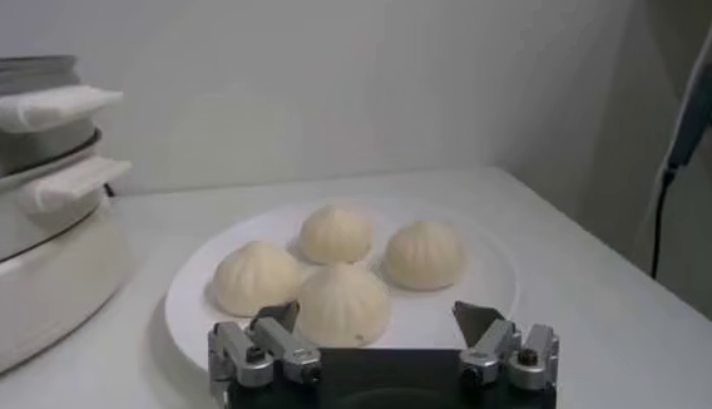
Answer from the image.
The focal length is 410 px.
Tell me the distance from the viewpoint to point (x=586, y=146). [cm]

About 71.2 centimetres

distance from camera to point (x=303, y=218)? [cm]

About 51.9 centimetres

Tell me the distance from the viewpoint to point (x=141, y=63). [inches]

About 23.6 inches

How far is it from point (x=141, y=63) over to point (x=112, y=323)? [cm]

About 39.7 centimetres

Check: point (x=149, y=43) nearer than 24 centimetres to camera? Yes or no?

No

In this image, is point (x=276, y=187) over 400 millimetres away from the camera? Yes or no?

Yes

